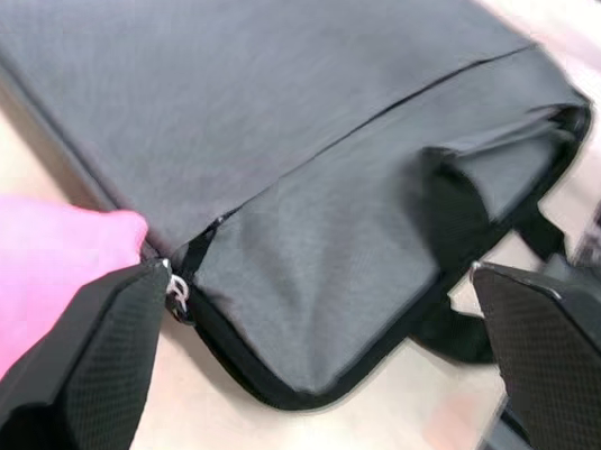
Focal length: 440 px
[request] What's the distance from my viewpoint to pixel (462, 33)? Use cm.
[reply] 34.6 centimeters.
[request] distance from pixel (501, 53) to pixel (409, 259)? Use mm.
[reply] 225 millimeters.
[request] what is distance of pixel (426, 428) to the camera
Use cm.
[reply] 20.8 centimeters.
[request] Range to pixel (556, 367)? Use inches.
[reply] 2.9 inches.
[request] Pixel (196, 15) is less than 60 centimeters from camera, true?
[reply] Yes.
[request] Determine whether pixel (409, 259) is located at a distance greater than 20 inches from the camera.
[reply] No.
